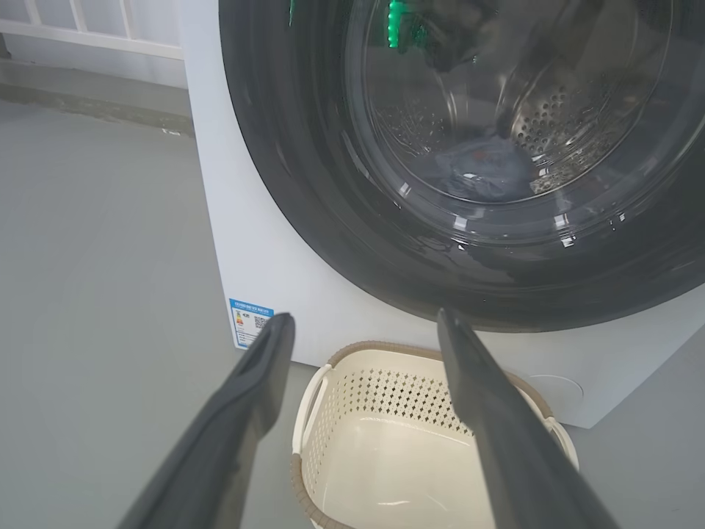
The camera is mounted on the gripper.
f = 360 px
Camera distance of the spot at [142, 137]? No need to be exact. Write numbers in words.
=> one hundred eighteen centimetres
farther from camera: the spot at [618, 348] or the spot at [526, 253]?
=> the spot at [618, 348]
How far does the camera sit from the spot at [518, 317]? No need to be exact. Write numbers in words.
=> thirty-six centimetres
